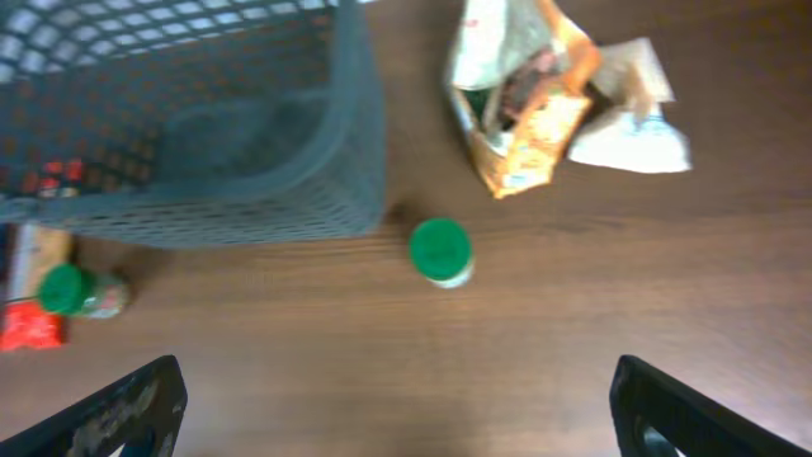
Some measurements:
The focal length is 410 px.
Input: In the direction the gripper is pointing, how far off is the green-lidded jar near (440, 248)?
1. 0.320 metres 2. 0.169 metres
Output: 1. 0.320 metres
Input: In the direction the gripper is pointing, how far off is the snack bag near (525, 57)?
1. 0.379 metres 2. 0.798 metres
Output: 1. 0.379 metres
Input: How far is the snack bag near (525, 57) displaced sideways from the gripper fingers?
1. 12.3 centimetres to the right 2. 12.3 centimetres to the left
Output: 1. 12.3 centimetres to the right
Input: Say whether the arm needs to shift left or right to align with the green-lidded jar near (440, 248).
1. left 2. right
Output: 2. right
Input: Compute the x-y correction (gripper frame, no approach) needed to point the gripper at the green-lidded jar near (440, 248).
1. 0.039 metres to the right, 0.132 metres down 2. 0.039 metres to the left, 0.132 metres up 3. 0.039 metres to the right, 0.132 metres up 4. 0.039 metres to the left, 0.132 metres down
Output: 1. 0.039 metres to the right, 0.132 metres down
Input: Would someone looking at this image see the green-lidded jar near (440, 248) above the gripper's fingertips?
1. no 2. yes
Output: 2. yes
